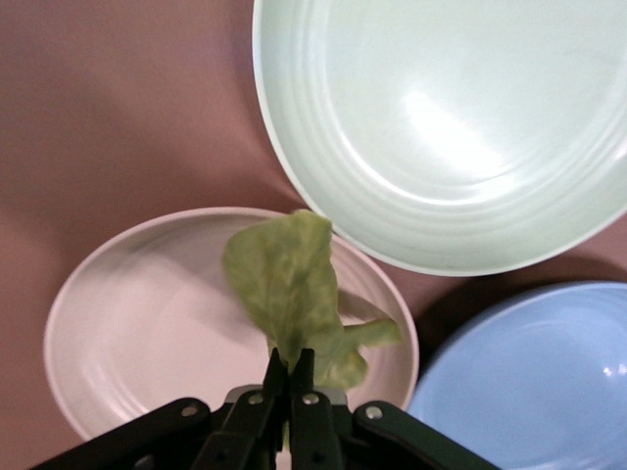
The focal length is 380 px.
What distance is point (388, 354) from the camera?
8.92 inches

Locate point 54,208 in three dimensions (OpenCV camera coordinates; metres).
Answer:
(-0.134, -0.016, 0.192)

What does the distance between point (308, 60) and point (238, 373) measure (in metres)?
0.180

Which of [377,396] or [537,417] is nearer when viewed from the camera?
[377,396]

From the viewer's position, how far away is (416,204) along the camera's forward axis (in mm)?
195

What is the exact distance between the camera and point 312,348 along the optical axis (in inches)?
6.18

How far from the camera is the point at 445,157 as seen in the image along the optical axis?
18.9 cm

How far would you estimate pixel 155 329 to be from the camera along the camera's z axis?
0.217 meters

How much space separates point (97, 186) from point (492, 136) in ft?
0.651

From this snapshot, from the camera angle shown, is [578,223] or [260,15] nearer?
[260,15]

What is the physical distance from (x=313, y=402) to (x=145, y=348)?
5.79 inches

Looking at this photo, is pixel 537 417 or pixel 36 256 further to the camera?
pixel 537 417

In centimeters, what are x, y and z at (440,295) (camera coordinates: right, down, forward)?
(7.4, 3.4, 22.7)

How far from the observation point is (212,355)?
8.92 inches

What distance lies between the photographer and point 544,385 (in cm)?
25.7

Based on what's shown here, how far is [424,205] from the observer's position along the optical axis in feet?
0.642

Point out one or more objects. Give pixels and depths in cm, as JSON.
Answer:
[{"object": "beige plate", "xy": [147, 312], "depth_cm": 21.1}, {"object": "green lettuce leaf", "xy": [291, 295], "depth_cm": 14.4}]

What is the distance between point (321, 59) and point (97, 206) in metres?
0.133
